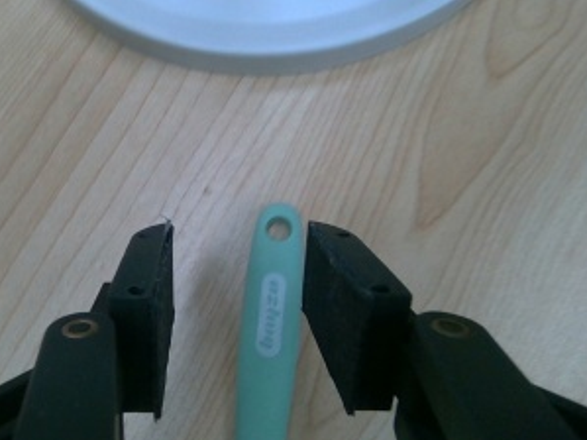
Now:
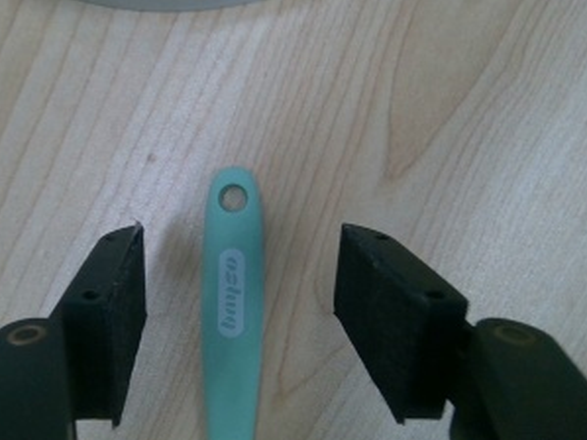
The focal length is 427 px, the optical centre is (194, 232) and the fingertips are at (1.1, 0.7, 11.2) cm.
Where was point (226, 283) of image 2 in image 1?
[267, 305]
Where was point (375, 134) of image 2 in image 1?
[408, 187]
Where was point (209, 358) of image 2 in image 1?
[244, 375]
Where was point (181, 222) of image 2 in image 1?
[229, 249]
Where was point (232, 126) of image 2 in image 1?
[281, 170]
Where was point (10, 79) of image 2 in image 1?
[95, 117]
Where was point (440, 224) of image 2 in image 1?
[468, 272]
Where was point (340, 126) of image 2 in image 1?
[376, 178]
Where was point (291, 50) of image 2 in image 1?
[336, 112]
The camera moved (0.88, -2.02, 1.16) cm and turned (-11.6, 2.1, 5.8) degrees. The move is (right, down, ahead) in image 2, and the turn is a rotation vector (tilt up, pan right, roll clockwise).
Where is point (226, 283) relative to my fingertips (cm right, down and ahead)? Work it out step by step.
In image 1: (267, 305)
Lens distortion: small
Without the rotation = (267, 305) rotated by (11.6, -2.1, -5.8) degrees = (253, 211)
Parallax in y = 211 - 283 = -72 px
Pixels from centre = 211 - 232 = -21 px
Depth = (focal length * move down - pixels from centre * move ahead) / parallax = (427 * (-2.02) - (-21) * 1.16) / (-72) = (-862.54 - (-24.36)) / (-72) = -838.18 / (-72) = 11.6 cm
Right of the camera = (x - centre x) * depth / focal length = (226 - 194) * 11.6 / 427 = 0.9 cm
Down from the camera = (y - centre y) * depth / focal length = (283 - 232) * 11.6 / 427 = 1.4 cm
From the fingertips = (right, down, depth) - fingertips = (0.9, 1.4, 11.6) - (1.1, 0.7, 11.2) = (-0.2, 0.7, 0.4) cm
Between the fingers? yes
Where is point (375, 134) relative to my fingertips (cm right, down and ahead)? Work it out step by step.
In image 1: (408, 187)
Lens distortion: small
Without the rotation = (408, 187) rotated by (11.6, -2.1, -5.8) degrees = (388, 76)
Parallax in y = 76 - 134 = -58 px
Pixels from centre = 76 - 232 = -156 px
Depth = (focal length * move down - pixels from centre * move ahead) / parallax = (427 * (-2.02) - (-156) * 1.16) / (-58) = (-862.54 - (-180.96)) / (-58) = -681.58 / (-58) = 11.8 cm
Right of the camera = (x - centre x) * depth / focal length = (375 - 194) * 11.8 / 427 = 5.0 cm
Down from the camera = (y - centre y) * depth / focal length = (134 - 232) * 11.8 / 427 = -2.7 cm
From the fingertips = (right, down, depth) - fingertips = (5.0, -2.7, 11.8) - (1.1, 0.7, 11.2) = (3.9, -3.4, 0.6) cm
Between the fingers? no
